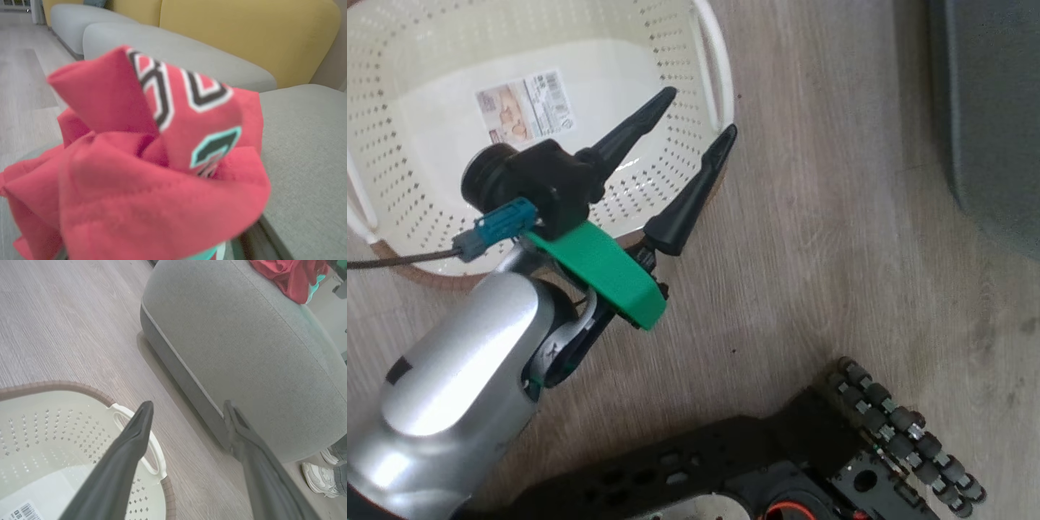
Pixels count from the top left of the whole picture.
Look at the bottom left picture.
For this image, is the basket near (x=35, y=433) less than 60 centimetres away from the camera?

yep

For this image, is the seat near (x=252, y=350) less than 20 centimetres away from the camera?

nope

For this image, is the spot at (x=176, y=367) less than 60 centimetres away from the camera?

yep

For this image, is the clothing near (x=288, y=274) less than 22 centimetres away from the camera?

nope

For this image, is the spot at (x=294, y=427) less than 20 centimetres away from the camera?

nope

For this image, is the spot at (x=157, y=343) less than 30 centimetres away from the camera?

nope

